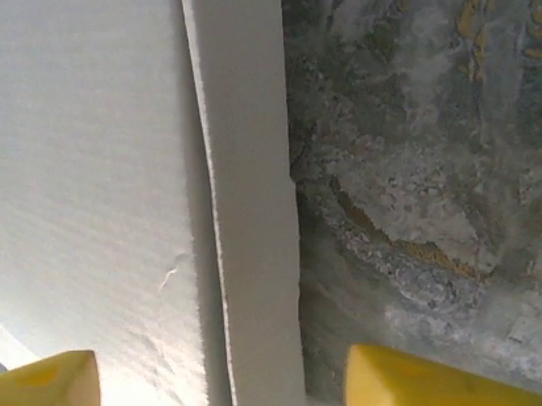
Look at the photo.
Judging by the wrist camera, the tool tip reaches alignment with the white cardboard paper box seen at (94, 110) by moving up.
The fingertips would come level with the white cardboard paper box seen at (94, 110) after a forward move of 5 cm.
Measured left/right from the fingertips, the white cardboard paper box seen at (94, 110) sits 3 cm left.
